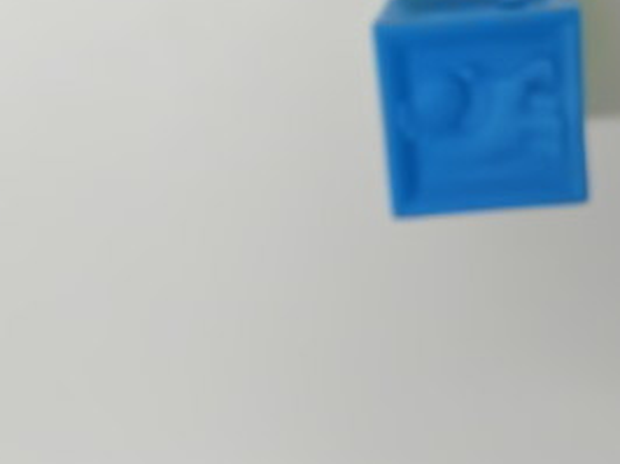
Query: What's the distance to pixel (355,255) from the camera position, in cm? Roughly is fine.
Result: The camera is 43 centimeters from pixel (355,255).
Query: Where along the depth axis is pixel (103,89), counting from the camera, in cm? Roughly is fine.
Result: Estimated at 42 centimeters.
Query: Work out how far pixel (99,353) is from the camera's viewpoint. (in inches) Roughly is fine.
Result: Its depth is about 18 inches.
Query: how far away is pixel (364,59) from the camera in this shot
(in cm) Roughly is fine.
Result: Looks like 41 centimeters.
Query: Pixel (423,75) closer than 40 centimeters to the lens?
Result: yes
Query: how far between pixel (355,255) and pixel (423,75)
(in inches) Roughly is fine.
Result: It's about 5 inches.
